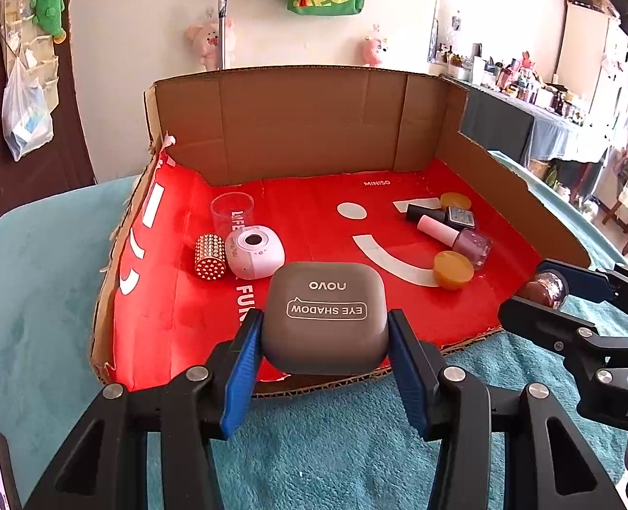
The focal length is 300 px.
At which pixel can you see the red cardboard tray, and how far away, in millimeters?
[173, 318], 184 millimeters

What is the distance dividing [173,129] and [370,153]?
238mm

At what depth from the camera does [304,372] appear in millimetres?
105

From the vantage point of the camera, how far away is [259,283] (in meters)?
0.23

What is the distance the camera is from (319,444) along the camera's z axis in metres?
0.15

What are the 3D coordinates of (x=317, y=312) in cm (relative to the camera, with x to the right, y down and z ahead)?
(0.1, 2.1, 10.8)

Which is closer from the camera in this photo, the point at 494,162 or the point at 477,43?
the point at 494,162

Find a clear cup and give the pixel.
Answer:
[231,213]

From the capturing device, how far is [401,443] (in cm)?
14.8

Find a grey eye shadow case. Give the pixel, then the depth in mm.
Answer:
(326,318), 107 mm

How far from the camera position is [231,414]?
7.0 cm

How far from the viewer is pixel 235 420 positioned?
0.237 feet

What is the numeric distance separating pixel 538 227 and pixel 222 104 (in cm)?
34.6

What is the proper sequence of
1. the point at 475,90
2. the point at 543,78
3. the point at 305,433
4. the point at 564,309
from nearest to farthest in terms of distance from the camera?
the point at 305,433 → the point at 564,309 → the point at 475,90 → the point at 543,78

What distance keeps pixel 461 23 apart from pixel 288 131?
163.3 centimetres

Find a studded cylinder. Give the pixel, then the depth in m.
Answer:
[209,257], 0.217 m

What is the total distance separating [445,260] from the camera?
0.776 ft

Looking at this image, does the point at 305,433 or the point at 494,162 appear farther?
the point at 494,162

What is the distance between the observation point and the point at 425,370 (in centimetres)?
8.0

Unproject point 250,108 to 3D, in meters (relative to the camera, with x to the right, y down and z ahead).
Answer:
(-0.069, -0.155, 0.283)

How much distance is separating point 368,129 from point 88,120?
4.517ft

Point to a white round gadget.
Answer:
(255, 253)
